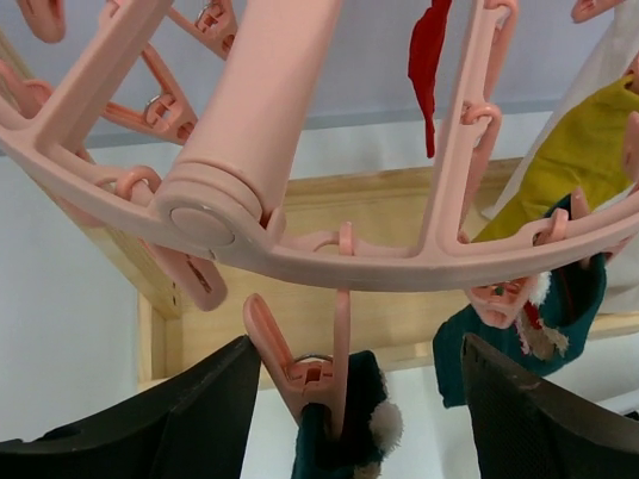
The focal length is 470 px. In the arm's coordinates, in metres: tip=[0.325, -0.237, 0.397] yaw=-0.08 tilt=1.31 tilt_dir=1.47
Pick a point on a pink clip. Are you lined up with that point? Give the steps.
Pink clip: pixel (303, 381)
Going straight down, the gripper lands at: (329, 454)
Error right in the picture ≈ -0.016 m
Error up in the picture ≈ -0.013 m, ignoring height (the point only appears above the landing spot because of the viewpoint)
Picture right, in the arm's axes = (cos(yaw), sin(yaw)) = (cos(-0.08), sin(-0.08)) = (0.997, -0.080)
Picture up, in the arm's axes = (-sin(yaw), cos(yaw)) = (0.080, 0.997)
Move = error right * picture right + error up * picture up = -0.016 * (0.997, -0.080) + (-0.013) * (0.080, 0.997) = (-0.017, -0.012) m
New position = tip + move = (0.325, -0.237) + (-0.017, -0.012) = (0.308, -0.249) m
Distance to move = sqrt((-0.017)^2 + (-0.012)^2) = 0.021 m
Lined up (within 0.02 m)? 0.021 >= 0.02, so no
